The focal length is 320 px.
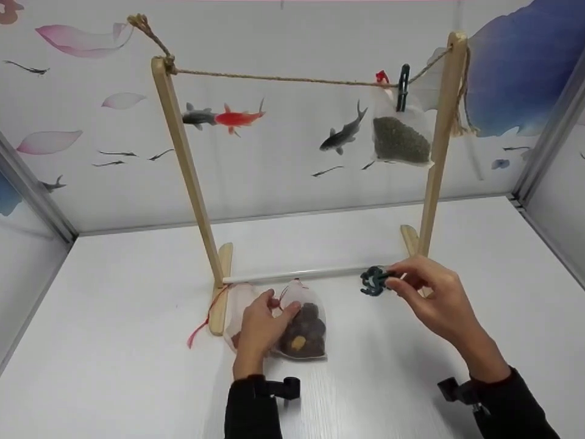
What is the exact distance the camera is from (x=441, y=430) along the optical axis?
482 millimetres

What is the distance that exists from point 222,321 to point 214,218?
0.316 meters

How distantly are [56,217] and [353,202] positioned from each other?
0.751 meters

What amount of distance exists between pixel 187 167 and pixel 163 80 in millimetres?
121

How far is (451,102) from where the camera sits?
16.13 inches

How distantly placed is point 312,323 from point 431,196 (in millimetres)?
308

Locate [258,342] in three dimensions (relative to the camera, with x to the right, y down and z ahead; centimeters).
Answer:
(-5.4, 19.3, 51.0)

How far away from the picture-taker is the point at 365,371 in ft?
1.799

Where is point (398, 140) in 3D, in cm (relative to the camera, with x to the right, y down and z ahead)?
(14.5, -10.7, 43.8)

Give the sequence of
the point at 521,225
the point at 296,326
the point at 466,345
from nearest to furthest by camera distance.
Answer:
the point at 466,345 → the point at 296,326 → the point at 521,225

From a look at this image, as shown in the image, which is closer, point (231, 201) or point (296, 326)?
point (296, 326)

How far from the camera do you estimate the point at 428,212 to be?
1.858 ft

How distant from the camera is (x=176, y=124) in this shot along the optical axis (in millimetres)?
399

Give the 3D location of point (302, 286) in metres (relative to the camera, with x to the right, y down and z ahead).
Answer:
(0.019, 0.131, 0.639)

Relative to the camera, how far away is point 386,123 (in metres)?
0.439

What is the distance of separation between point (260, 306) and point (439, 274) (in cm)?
30.3

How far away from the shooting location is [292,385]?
1.617ft

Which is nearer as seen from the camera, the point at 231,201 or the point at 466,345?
the point at 466,345

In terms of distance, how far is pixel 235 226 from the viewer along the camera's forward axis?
832 millimetres

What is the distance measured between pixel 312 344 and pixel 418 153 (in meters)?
0.361

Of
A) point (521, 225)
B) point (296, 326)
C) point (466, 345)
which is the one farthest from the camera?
point (521, 225)

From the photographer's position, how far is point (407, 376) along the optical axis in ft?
1.768
